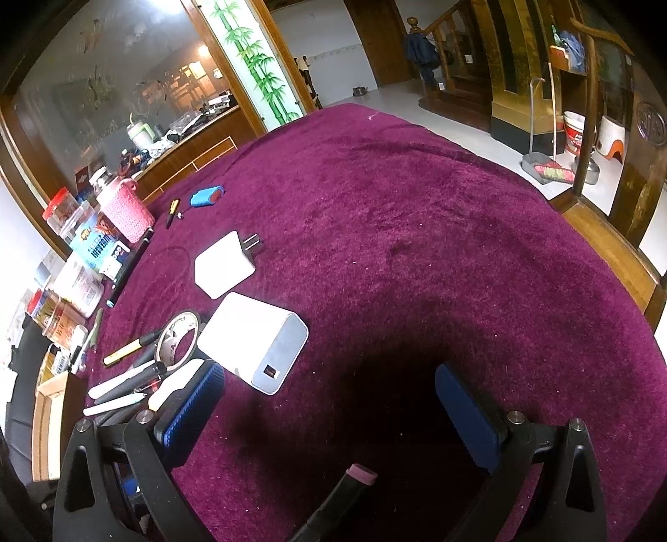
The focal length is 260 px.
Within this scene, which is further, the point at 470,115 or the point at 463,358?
the point at 470,115

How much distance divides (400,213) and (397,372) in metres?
0.125

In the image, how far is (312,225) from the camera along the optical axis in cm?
22.3

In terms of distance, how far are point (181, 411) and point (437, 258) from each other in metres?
0.161

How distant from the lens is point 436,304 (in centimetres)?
13.6

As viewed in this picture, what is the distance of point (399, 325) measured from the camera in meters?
0.137

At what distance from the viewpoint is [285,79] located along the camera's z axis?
36.12 inches

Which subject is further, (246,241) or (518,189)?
(246,241)

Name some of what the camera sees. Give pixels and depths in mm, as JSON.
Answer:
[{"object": "purple cloth", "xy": [417, 249], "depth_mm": 164}, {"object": "power bank", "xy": [253, 342], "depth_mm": 132}]

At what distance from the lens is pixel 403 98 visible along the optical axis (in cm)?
272.7

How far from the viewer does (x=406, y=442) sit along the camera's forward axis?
0.099 m

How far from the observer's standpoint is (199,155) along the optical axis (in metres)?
0.934

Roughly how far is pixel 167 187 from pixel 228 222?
0.998 meters

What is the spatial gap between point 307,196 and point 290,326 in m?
0.169

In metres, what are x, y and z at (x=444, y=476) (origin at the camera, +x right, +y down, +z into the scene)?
(0.051, 0.083, 0.082)

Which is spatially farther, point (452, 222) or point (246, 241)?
point (246, 241)

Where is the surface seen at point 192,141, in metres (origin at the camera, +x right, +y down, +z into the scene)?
(-0.604, -0.644, 0.876)

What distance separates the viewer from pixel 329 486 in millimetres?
96
